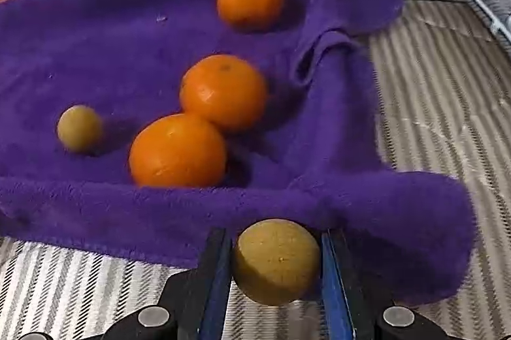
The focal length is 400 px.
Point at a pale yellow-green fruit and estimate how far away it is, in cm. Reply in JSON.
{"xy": [276, 258], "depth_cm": 10.7}
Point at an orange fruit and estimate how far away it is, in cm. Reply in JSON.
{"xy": [178, 149], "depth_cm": 15.4}
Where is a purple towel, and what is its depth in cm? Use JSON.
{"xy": [113, 46], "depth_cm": 26.7}
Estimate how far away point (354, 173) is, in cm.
13.7
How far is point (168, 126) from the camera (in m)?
0.16
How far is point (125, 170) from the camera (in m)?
0.18
